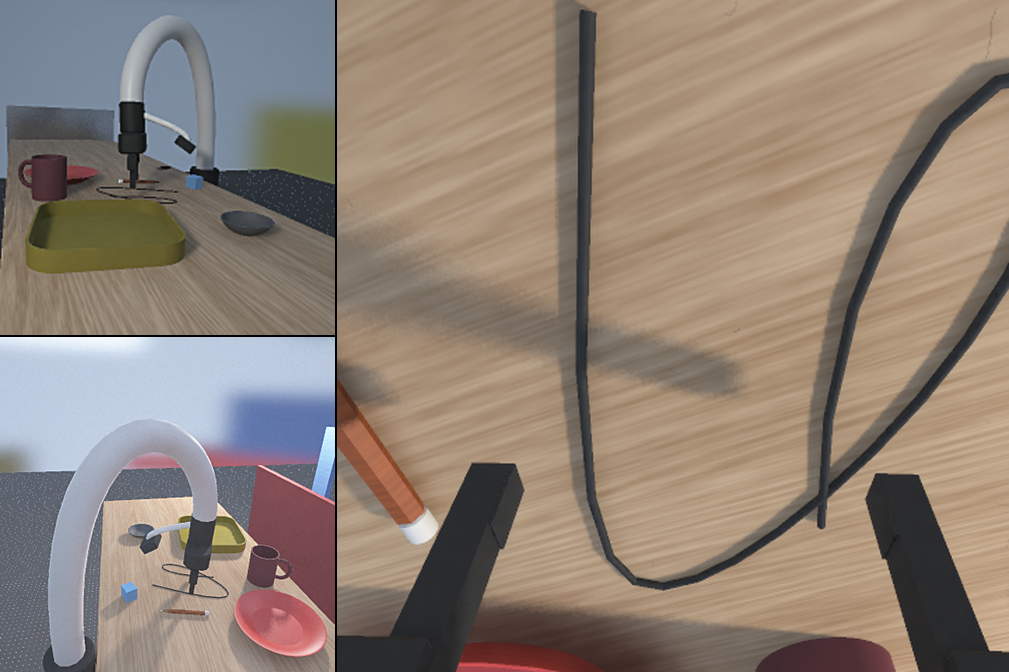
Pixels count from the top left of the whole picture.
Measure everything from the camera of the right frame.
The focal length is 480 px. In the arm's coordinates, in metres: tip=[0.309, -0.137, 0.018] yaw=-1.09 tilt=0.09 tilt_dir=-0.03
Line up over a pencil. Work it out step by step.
Pencil: pixel (337, 413)
Spot straight below the gripper: (694, 422)
Gap right in the image ≈ -0.097 m
Gap up in the image ≈ 0.011 m
Image right, in the arm's axes = (cos(yaw), sin(yaw)) = (cos(-1.09), sin(-1.09)) = (0.462, -0.887)
Image up, in the arm's axes = (-sin(yaw), cos(yaw)) = (0.887, 0.462)
Move = gap right × image right + gap up × image up = -0.097 × (0.462, -0.887) + 0.011 × (0.887, 0.462) = (-0.035, 0.091) m
New position = tip + move = (0.309, -0.137) + (-0.035, 0.091) = (0.274, -0.046) m
Length of the move = √((-0.035)² + 0.091²) = 0.097 m
Lined up to begin with (within 0.02 m)? 0.097 ≥ 0.02, so no
